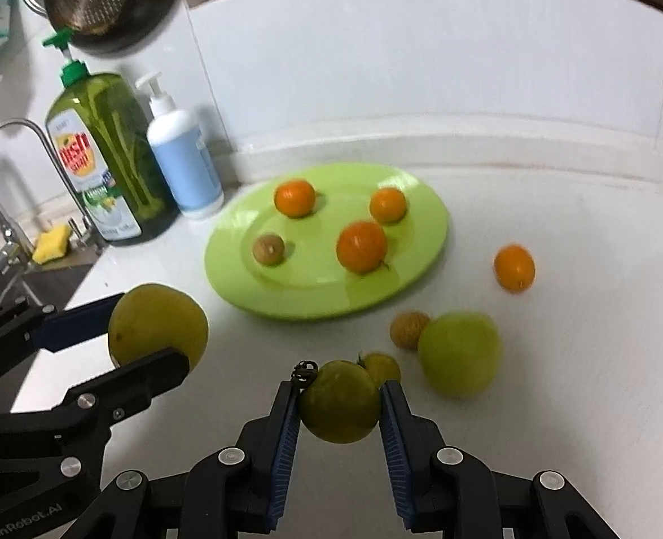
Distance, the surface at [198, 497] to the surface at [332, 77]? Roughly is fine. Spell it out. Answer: Thirty-nine centimetres
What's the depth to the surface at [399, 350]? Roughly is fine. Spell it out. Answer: Twenty-two centimetres
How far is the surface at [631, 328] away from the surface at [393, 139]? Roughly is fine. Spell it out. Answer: Thirty-one centimetres
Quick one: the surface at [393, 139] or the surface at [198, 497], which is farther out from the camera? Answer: The surface at [393, 139]
